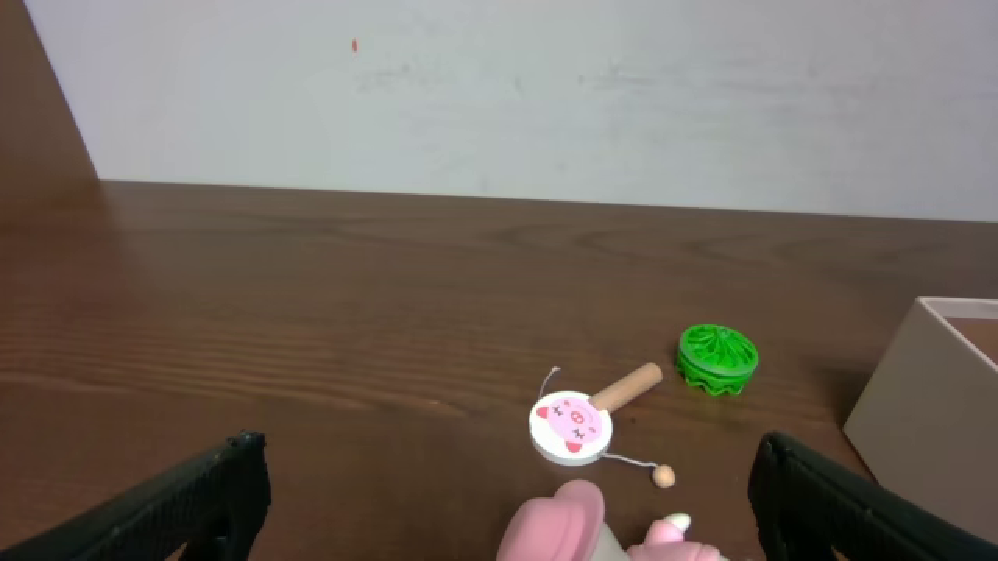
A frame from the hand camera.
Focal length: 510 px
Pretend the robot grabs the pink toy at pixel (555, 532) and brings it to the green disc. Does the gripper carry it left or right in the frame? right
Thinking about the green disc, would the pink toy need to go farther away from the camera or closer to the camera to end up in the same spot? farther
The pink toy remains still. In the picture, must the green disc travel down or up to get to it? down
